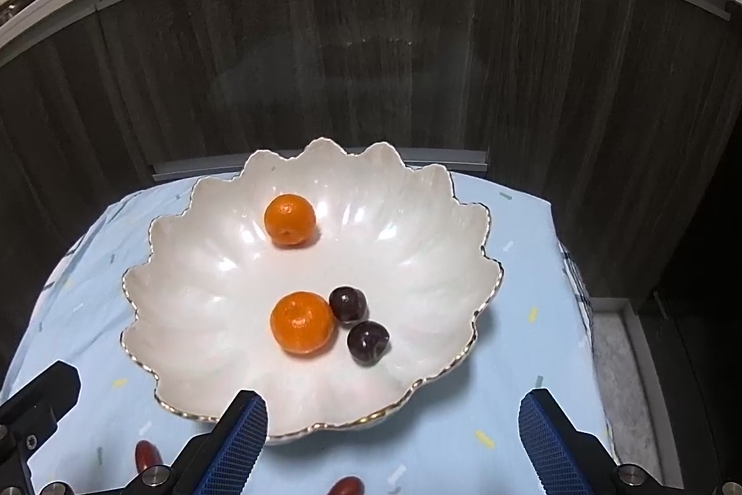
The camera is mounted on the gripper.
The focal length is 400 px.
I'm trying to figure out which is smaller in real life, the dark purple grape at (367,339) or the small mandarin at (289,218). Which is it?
The dark purple grape.
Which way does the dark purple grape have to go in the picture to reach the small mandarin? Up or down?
Up.
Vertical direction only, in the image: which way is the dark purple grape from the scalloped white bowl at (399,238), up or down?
Down.
